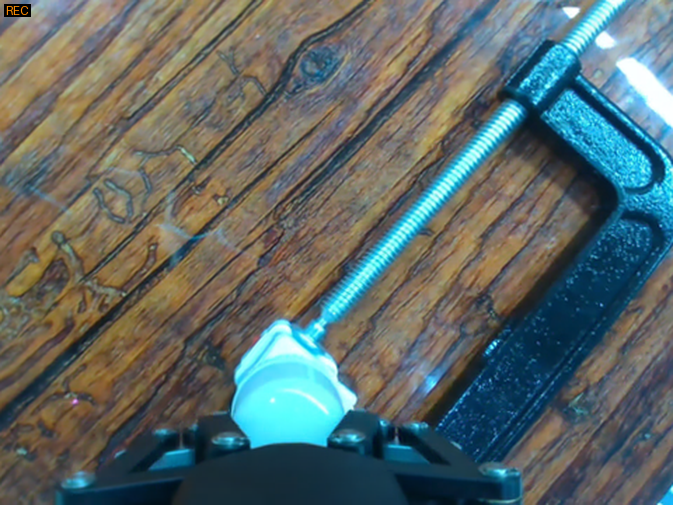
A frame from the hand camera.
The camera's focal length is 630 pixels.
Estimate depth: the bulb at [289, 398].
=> Approx. 10.5 inches.
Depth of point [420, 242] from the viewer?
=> Approx. 14.6 inches.
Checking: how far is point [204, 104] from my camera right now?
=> Approx. 14.0 inches.
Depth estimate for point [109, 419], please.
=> Approx. 14.0 inches.
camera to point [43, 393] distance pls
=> Approx. 13.8 inches.
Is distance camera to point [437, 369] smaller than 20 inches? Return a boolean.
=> True
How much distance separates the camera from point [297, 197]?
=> Approx. 14.3 inches.
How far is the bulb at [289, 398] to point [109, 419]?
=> Approx. 5.7 inches.
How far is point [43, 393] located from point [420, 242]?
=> Approx. 9.1 inches.
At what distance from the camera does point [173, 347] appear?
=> Approx. 14.1 inches.
